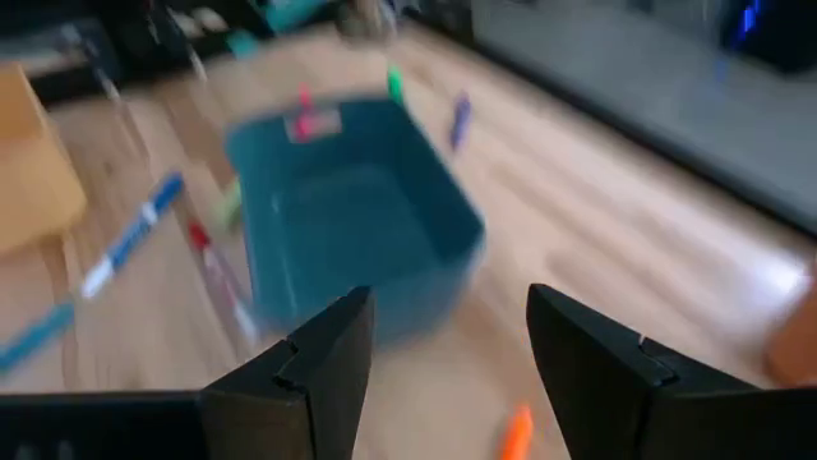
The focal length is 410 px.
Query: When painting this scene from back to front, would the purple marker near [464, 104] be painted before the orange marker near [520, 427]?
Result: yes
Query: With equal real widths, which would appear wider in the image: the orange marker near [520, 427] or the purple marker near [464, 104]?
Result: the orange marker
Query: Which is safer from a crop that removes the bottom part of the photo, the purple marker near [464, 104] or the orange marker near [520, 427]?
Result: the purple marker
